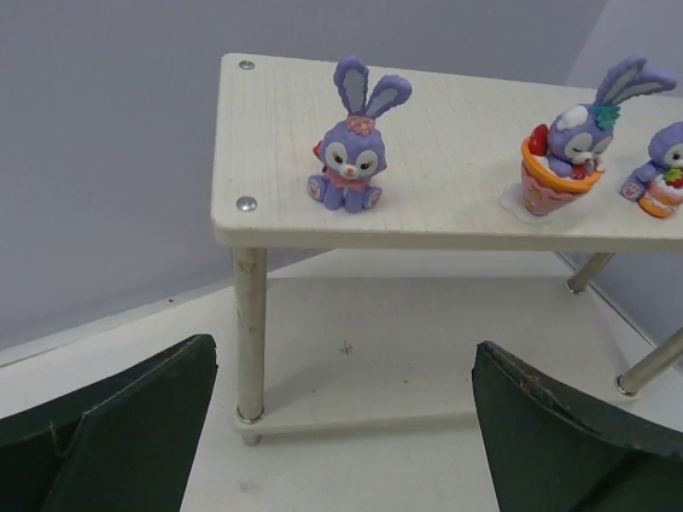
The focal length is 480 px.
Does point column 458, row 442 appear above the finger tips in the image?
No
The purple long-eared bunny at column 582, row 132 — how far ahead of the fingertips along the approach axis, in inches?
About 5.9 in
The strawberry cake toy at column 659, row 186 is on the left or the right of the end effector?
Right
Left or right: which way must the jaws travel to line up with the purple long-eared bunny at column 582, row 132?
Right
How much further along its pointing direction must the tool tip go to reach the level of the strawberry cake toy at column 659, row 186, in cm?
About 18.7 cm
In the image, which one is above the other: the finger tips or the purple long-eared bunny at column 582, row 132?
The purple long-eared bunny at column 582, row 132
